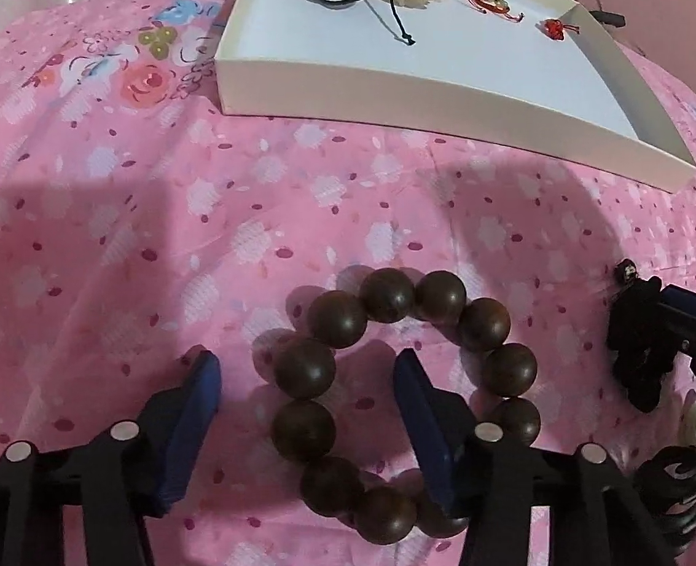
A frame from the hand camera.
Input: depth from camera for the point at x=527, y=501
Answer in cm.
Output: 5.5 cm
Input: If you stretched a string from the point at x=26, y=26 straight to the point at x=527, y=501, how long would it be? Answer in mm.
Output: 430 mm
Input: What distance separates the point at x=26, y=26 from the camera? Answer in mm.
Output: 183 mm
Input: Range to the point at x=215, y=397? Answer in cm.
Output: 10.7 cm
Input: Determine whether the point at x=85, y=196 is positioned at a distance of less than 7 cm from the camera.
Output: nope
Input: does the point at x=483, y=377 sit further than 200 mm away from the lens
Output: nope
